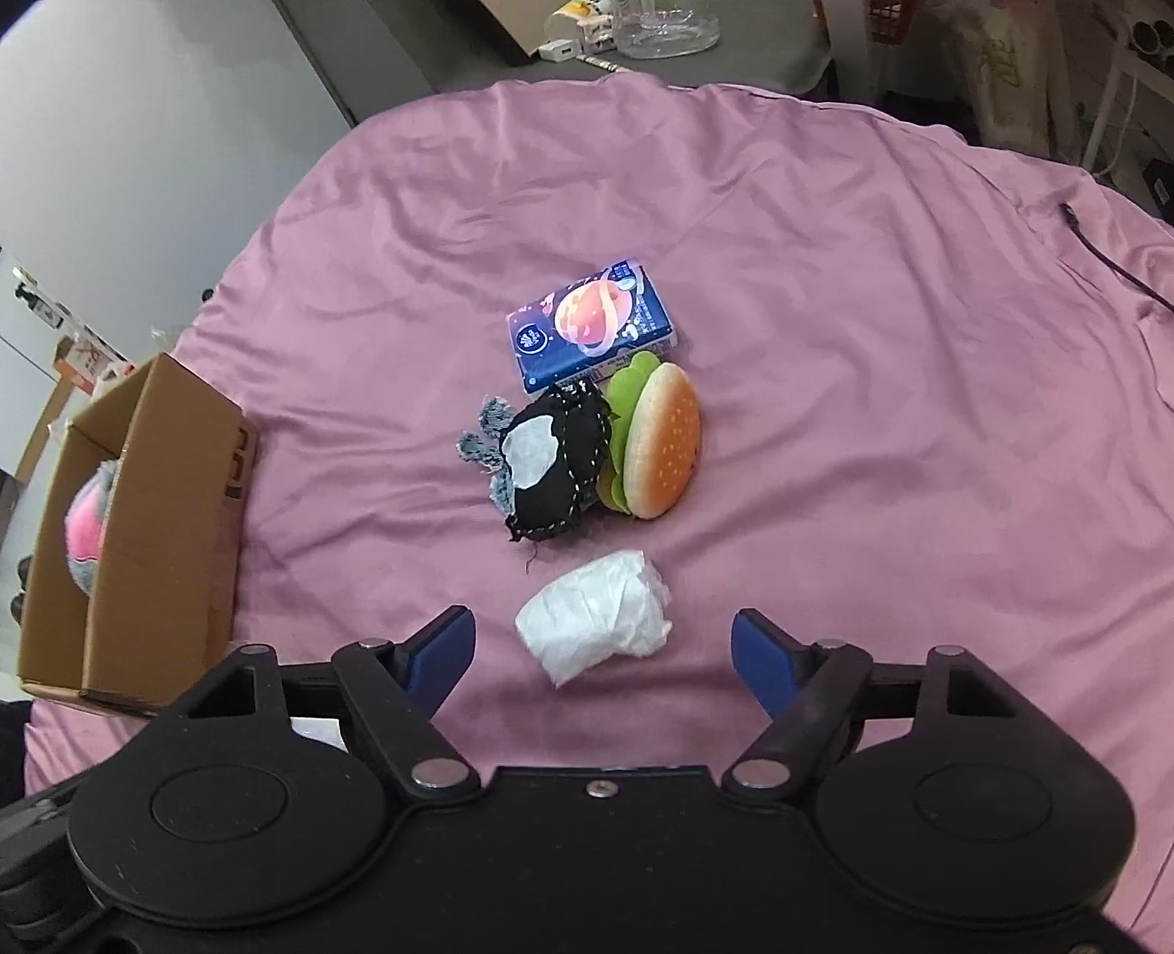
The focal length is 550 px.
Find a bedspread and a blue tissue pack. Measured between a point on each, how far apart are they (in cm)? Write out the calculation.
Bedspread: at (939, 452), depth ≈ 19.2 cm
Blue tissue pack: at (588, 326), depth ≈ 24.4 cm
Difference across the image ≈ 15.5 cm
Depth difference = 24.4 - 19.2 = 5.2 cm
Total distance = sqrt(difference across the image^2 + depth difference^2) = sqrt(15.5^2 + 5.2^2) = 16.3 cm
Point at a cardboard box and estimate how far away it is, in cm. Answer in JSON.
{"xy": [156, 621], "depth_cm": 20.2}
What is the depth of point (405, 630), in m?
0.222
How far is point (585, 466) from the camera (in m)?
0.189
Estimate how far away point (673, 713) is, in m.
0.181
